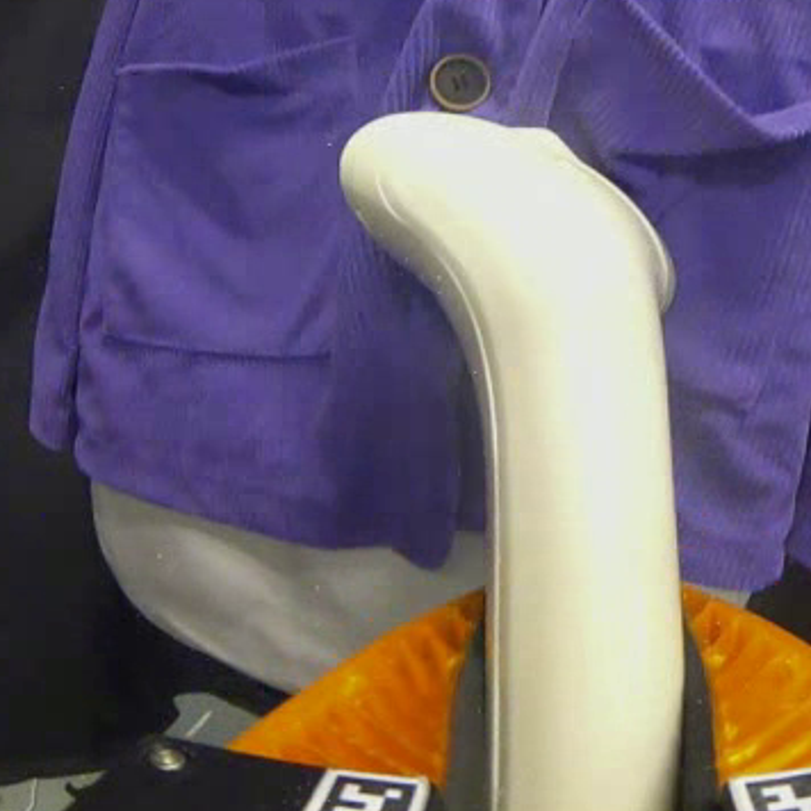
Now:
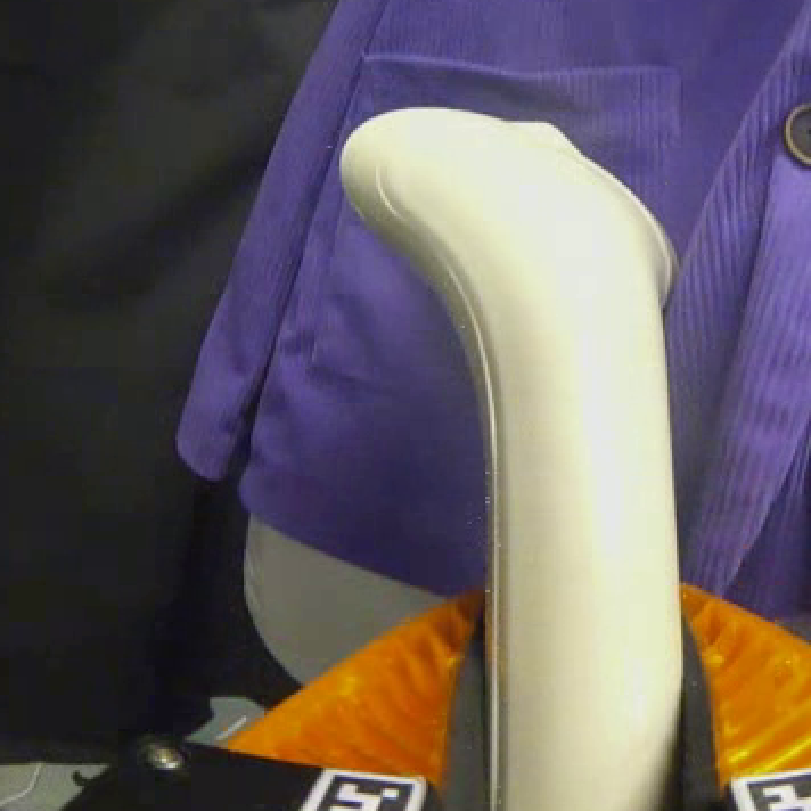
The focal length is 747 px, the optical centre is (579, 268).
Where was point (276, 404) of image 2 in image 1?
[87, 374]
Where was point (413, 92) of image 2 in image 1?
[155, 92]
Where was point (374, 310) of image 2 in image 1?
[144, 281]
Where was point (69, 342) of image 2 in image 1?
out of view
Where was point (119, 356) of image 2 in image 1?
[13, 368]
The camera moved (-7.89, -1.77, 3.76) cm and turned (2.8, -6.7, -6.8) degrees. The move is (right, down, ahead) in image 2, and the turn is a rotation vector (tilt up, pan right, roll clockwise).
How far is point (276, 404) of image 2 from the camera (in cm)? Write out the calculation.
In image 1: (87, 374)
Lens distortion: too large to triangulate
Depth by eye ~ 28.1 cm
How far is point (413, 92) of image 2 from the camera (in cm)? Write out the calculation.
In image 1: (155, 92)
Lens distortion: too large to triangulate
Depth by eye ~ 27.0 cm
